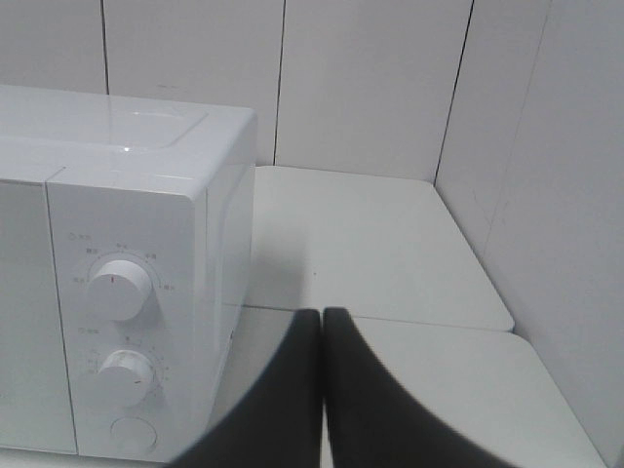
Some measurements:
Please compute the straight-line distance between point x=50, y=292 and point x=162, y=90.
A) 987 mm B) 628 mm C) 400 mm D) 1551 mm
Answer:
B
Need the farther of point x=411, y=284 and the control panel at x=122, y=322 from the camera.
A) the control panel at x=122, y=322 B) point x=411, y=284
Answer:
B
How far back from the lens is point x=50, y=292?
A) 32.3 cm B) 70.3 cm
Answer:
A
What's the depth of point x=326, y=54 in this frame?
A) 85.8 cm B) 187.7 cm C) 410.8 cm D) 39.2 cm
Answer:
A
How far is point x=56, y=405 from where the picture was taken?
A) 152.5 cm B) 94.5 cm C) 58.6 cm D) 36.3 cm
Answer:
D
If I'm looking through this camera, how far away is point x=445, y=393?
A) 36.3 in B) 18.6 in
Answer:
B
